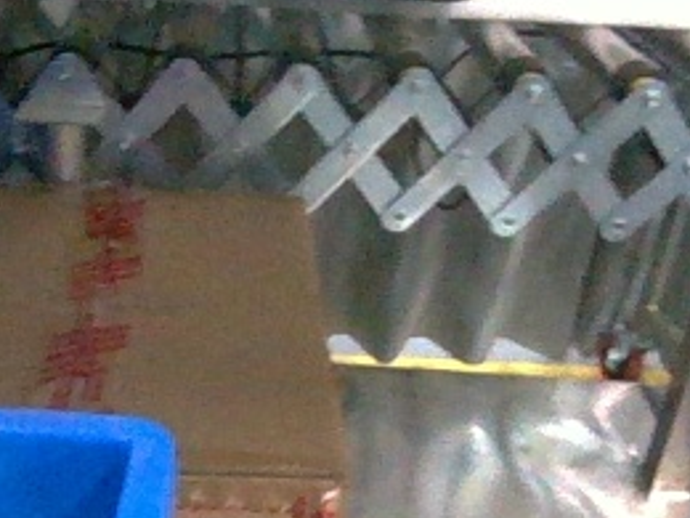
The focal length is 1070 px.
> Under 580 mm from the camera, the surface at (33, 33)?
Nope.
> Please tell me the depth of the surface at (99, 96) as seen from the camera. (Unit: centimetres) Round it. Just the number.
102
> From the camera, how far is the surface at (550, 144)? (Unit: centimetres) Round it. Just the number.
107
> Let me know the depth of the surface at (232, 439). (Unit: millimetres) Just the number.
705
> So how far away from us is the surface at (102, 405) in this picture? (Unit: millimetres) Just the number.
715
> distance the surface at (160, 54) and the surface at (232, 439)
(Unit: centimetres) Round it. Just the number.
48
